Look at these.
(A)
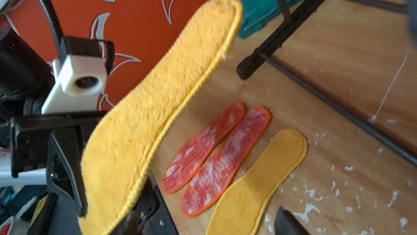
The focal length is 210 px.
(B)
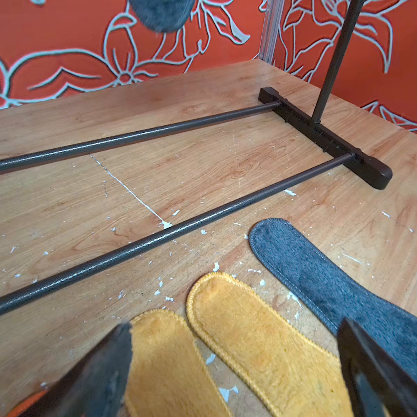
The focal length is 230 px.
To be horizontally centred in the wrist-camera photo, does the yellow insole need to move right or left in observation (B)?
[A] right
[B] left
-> B
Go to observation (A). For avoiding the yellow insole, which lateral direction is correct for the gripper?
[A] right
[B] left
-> A
